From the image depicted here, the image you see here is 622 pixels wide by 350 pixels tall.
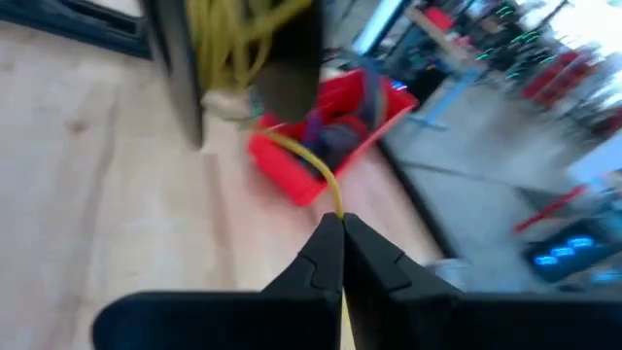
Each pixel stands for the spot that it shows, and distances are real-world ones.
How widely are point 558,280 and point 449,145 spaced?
1.499m

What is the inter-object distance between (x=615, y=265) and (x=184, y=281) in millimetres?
3610

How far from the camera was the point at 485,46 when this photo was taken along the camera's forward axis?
135.89 inches

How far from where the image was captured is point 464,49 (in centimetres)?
299.3

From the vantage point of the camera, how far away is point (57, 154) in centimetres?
27.3

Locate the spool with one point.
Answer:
(243, 58)

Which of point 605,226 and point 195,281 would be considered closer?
point 195,281

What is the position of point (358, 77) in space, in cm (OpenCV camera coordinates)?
(8.0, -15.7, 51.2)

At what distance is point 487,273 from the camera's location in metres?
1.982

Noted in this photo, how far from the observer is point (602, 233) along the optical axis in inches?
81.46

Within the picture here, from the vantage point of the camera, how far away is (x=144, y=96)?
375 millimetres

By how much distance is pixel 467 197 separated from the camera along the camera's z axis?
8.506 ft

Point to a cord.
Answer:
[322,166]

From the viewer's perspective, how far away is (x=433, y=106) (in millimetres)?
3410

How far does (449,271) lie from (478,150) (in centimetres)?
365.1

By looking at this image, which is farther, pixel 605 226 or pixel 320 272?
pixel 605 226

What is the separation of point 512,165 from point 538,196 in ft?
1.476

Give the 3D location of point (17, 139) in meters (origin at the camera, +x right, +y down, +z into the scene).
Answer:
(-0.249, -0.029, 0.264)

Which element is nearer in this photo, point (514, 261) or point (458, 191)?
point (514, 261)
